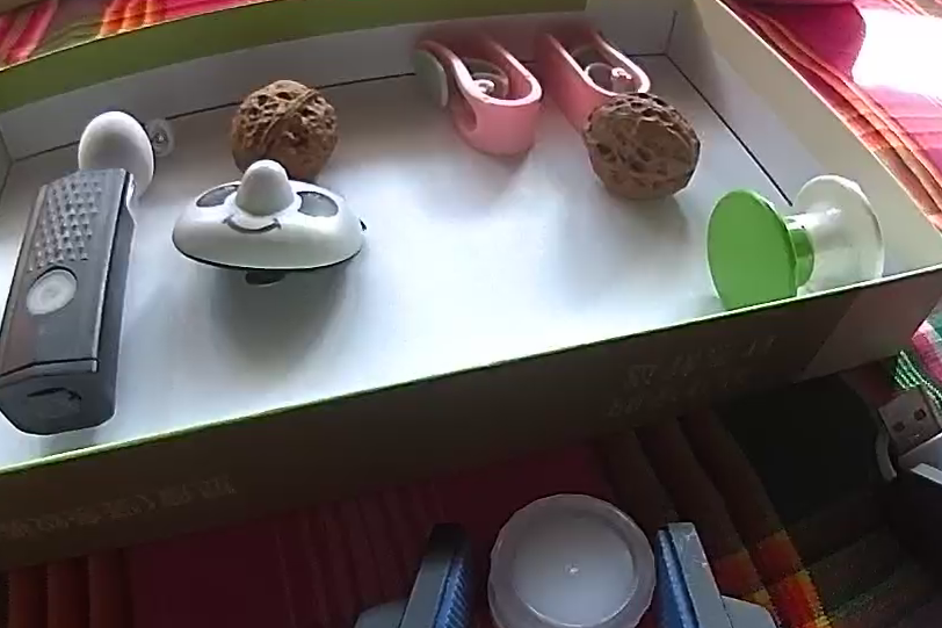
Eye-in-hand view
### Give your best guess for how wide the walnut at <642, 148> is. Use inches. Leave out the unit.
1.1

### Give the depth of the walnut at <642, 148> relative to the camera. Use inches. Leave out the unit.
6.9

